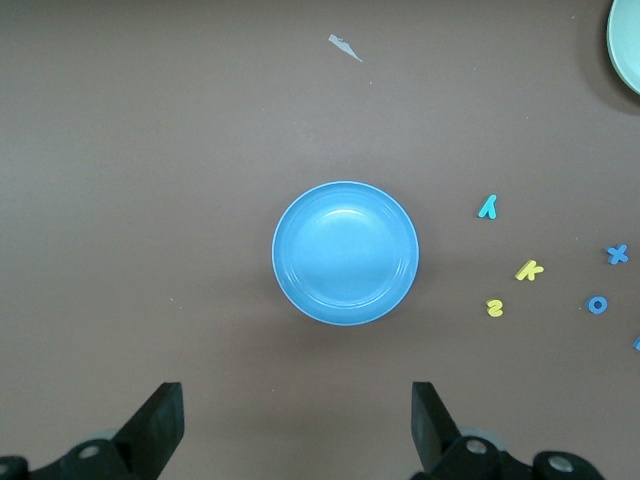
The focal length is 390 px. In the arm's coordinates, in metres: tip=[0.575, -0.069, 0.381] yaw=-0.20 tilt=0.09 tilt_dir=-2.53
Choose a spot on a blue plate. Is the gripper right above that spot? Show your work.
Blue plate: pixel (345, 240)
Where the gripper would land: (333, 246)
Error right in the image ~ 0.018 m
Error up in the image ~ 0.009 m
Image right, in the arm's axes = (cos(yaw), sin(yaw)) = (cos(-0.20), sin(-0.20)) = (0.980, -0.199)
Image up, in the arm's axes = (-sin(yaw), cos(yaw)) = (0.199, 0.980)
Move = error right * image right + error up * image up = 0.018 * (0.980, -0.199) + 0.009 * (0.199, 0.980) = (0.019, 0.005) m
Target = tip + move = (0.575, -0.069) + (0.019, 0.005) = (0.594, -0.064) m
Length of the move = sqrt(0.019**2 + 0.005**2) = 0.01965 m
Lined up (within 0.02 m)? 0.01965 < 0.02, so yes
